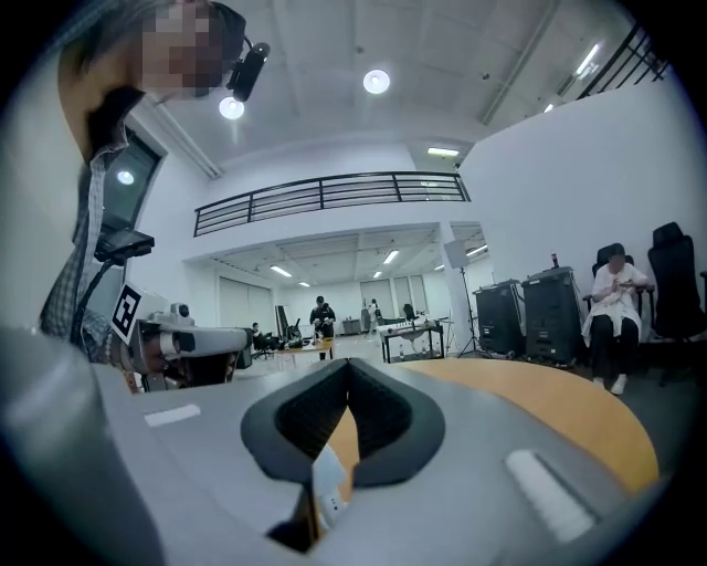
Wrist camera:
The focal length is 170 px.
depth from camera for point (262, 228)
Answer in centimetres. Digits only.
237.7

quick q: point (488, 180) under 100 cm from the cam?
no

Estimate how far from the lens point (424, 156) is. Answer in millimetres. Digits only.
3330

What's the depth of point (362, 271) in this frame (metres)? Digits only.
5.163

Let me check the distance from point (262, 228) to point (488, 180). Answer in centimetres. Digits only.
364.2

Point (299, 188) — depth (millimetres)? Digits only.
2601

